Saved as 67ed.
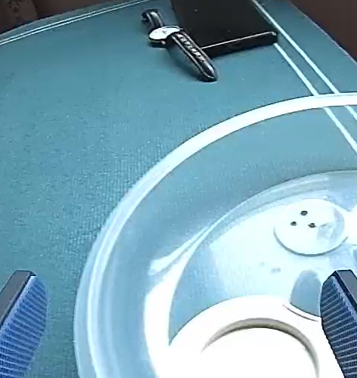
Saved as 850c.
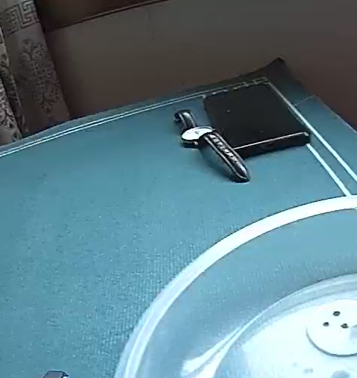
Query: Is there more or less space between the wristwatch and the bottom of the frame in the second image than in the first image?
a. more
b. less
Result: b
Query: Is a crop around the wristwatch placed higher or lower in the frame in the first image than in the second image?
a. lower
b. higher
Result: b
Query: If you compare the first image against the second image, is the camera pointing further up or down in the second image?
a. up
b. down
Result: a
